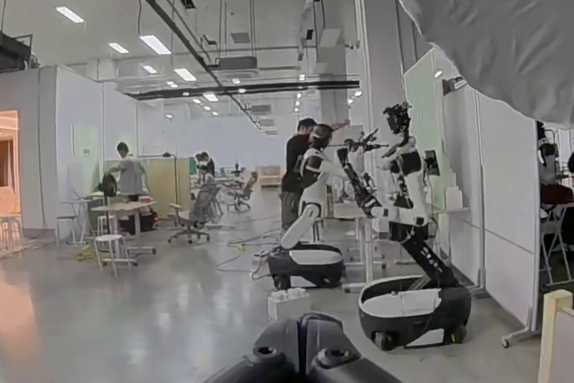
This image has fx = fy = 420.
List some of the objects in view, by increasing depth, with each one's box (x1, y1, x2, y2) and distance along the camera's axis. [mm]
- black and white robot: [267, 124, 347, 289]; 3895 mm
- white stool: [91, 234, 134, 277]; 4971 mm

